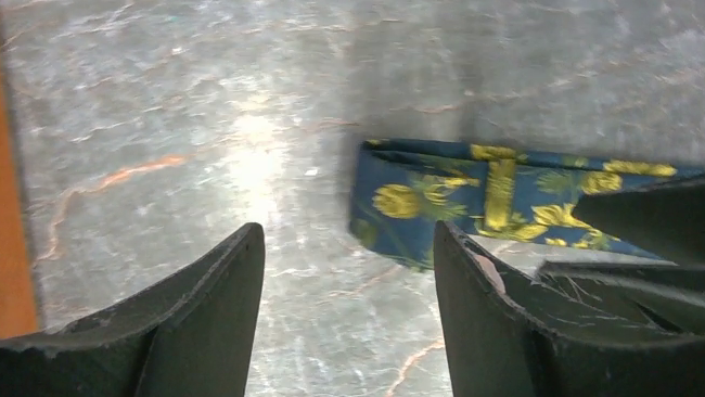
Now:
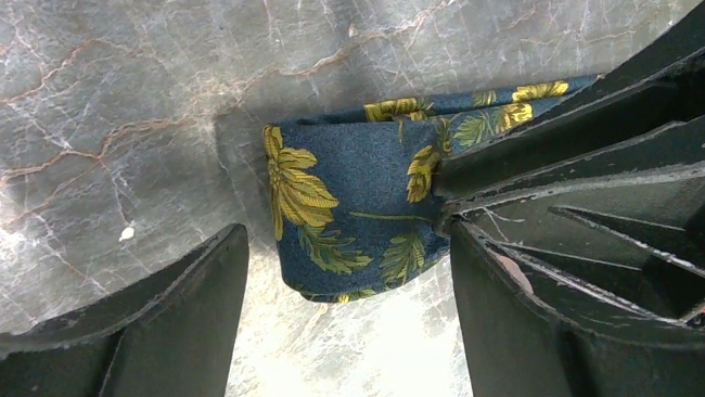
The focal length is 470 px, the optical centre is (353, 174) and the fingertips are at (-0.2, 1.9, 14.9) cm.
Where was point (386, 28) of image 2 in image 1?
[495, 95]
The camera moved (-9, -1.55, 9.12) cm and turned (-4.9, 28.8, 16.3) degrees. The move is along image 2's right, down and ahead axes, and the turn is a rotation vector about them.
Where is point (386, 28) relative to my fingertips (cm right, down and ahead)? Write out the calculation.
In image 1: (495, 95)
Lens distortion: small
Corrected for the turn = (495, 95) rotated by (4.9, -28.8, -16.3) degrees = (222, 51)
Shift in x = 222 - 386 = -164 px
Pixels from centre = 222 - 353 = -131 px
Depth = (focal length * move right - pixels from centre * move ahead) / shift = (470 * (-9) - (-131) * 9.12) / (-164) = (-4230 - (-1194.72)) / (-164) = -3035.28 / (-164) = 18.5 cm
Right of the camera = (x - centre x) * depth / focal length = (386 - 353) * 18.5 / 470 = 1.3 cm
Down from the camera = (y - centre y) * depth / focal length = (28 - 174) * 18.5 / 470 = -5.7 cm
Offset = (right, down, depth) - fingertips = (1.3, -5.7, 18.5) - (-0.2, 1.9, 14.9) = (1.5, -7.6, 3.6) cm
Is that point where the fingertips would close? no
